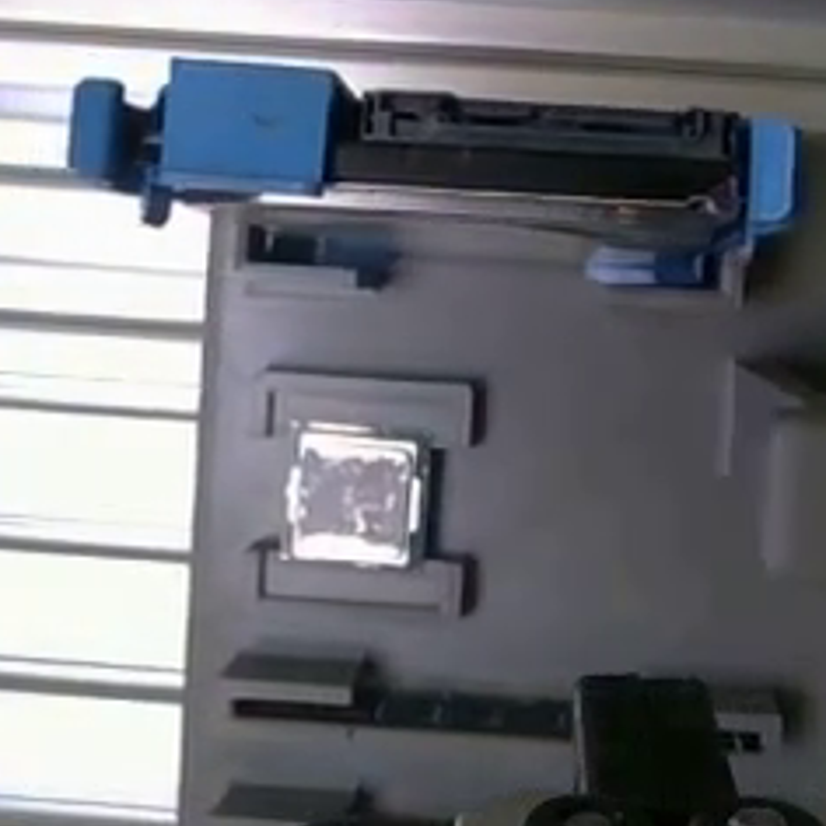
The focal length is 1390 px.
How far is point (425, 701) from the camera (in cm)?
36.6
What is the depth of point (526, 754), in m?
0.360
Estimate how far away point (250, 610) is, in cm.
37.0
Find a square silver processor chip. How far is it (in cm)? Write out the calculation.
Location: (358, 481)
Edges: (288, 497), (421, 497)
Span in pixels = 421 − 288 = 133 px
Physical span ≈ 3.5 cm
Distance = focal length × physical span ÷ span in pixels = 1390 × 3.5 ÷ 133 = 36.6 cm
